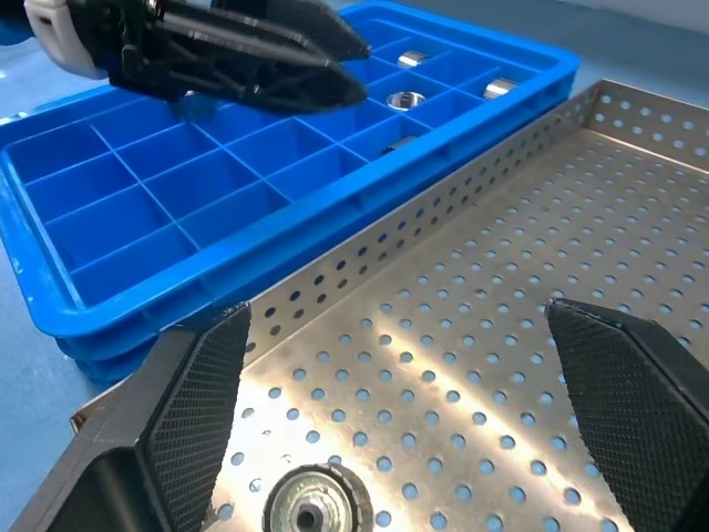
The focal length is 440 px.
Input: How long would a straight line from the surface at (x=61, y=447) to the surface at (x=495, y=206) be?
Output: 0.290 metres
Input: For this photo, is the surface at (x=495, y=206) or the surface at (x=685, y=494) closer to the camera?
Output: the surface at (x=685, y=494)
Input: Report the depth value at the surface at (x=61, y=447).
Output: 0.199 metres
